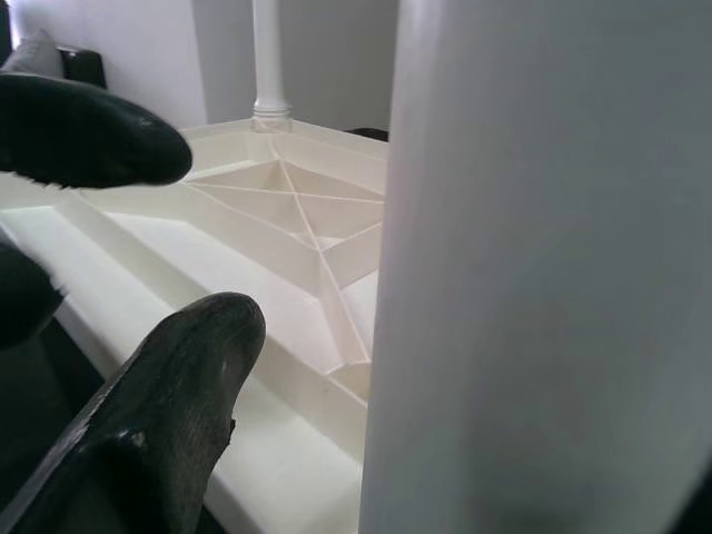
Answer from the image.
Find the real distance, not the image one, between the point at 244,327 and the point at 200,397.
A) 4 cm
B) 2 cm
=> B
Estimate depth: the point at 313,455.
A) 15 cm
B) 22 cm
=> A
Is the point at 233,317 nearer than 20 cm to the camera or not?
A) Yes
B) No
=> A
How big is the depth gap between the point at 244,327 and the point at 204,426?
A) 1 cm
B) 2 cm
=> B
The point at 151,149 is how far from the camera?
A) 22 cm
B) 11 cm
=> B
